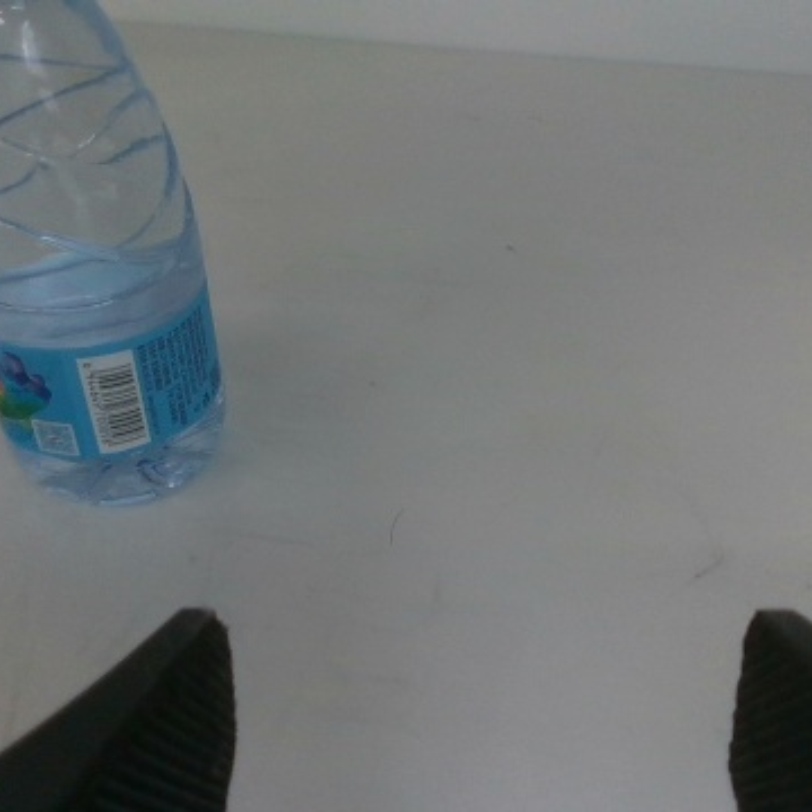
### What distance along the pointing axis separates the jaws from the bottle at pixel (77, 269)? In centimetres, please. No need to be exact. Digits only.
14

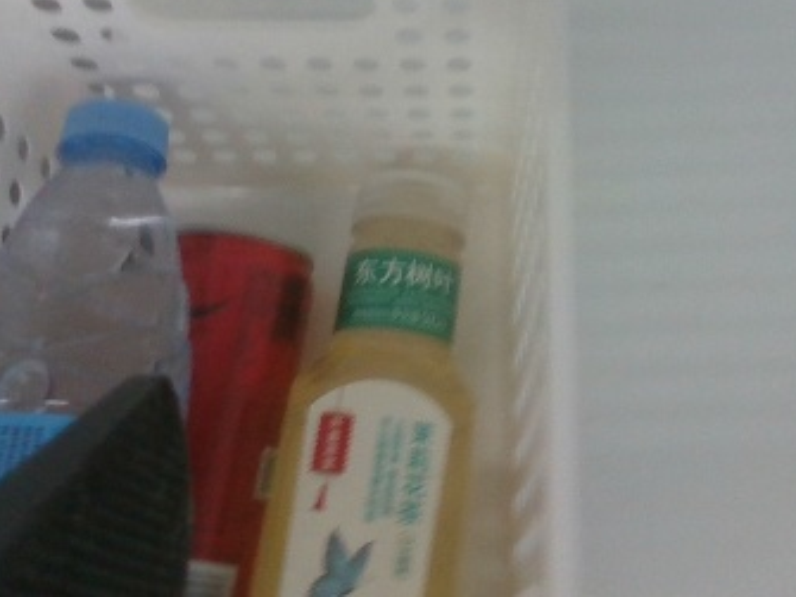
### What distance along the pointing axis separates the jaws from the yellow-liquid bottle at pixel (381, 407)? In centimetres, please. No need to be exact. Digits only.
16

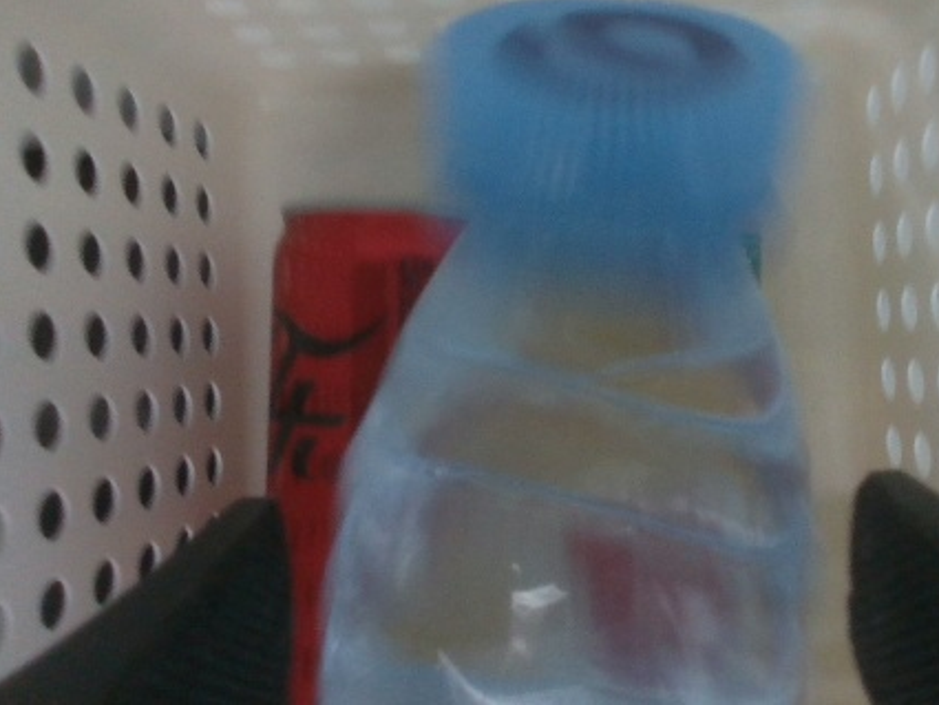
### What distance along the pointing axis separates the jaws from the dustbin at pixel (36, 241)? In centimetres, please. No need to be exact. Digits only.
7

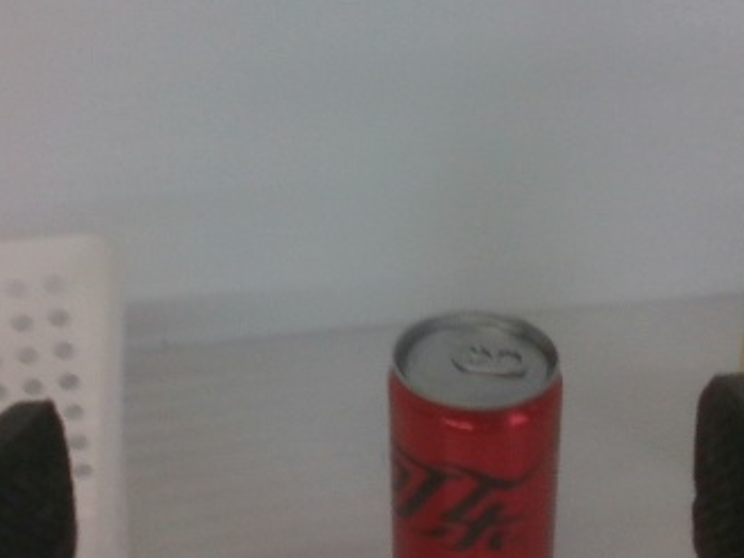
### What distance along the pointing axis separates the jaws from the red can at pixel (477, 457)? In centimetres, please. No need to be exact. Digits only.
16

